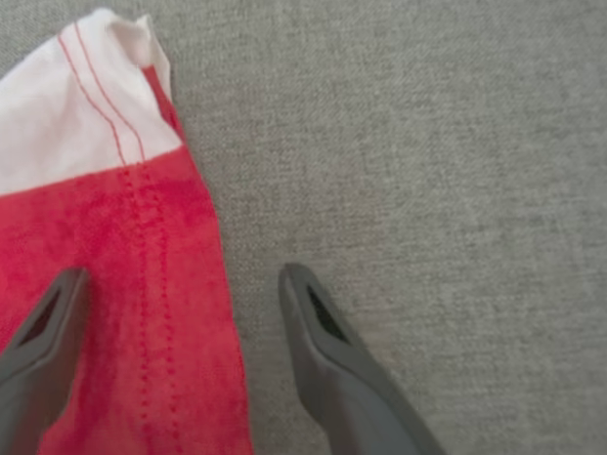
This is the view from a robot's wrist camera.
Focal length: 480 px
> does the surface at (541,240) sit closer to the lens than the surface at (161,7) does
Answer yes or no.
Yes.
> How far is the surface at (516,160) from where the picture was taken in cm?
About 10 cm.
> Camera-to-surface at (418,28) range in cm?
About 11 cm.
> What's the range from the camera to the surface at (348,101) in cm?
About 11 cm.
